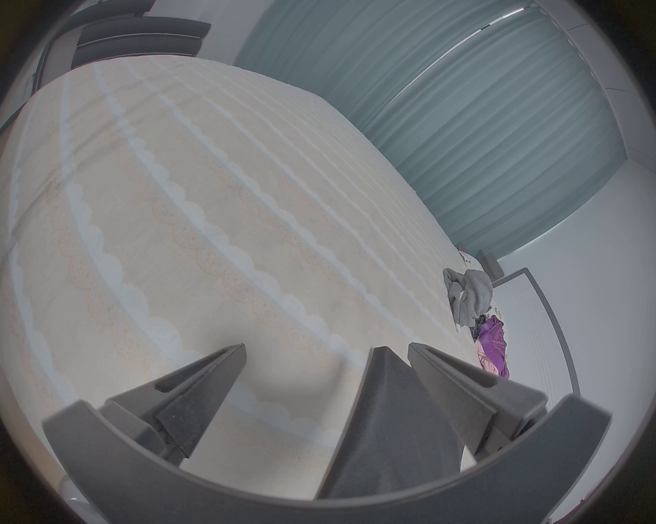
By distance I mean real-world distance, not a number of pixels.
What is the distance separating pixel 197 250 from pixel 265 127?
0.888ft

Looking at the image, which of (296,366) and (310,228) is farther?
(310,228)

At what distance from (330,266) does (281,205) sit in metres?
0.089

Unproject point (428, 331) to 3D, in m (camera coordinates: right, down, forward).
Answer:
(0.178, 0.122, 0.272)

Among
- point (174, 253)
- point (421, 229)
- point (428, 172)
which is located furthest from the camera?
point (428, 172)

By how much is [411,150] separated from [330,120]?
907 millimetres

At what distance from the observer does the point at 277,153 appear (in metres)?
0.236

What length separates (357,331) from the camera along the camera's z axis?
17.4cm

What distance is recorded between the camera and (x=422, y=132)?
1.047 m

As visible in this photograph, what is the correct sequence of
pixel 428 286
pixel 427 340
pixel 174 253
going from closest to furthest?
pixel 174 253 → pixel 427 340 → pixel 428 286

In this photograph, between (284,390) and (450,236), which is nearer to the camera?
(284,390)

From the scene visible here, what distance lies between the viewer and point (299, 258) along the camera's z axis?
0.565ft

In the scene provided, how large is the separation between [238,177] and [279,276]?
0.119m

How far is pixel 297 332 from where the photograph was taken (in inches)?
5.31

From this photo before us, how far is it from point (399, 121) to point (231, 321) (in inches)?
62.58

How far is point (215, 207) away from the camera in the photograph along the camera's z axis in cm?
13.7

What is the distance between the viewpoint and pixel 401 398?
144 mm

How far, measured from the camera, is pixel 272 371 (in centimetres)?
10.8

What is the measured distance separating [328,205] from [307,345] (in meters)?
0.190

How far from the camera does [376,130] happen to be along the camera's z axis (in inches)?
46.22

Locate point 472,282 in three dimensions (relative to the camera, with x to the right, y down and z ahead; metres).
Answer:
(0.426, 0.061, 0.430)

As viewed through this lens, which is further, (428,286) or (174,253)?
(428,286)

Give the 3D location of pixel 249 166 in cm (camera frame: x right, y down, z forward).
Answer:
(-9.3, -11.5, 18.7)
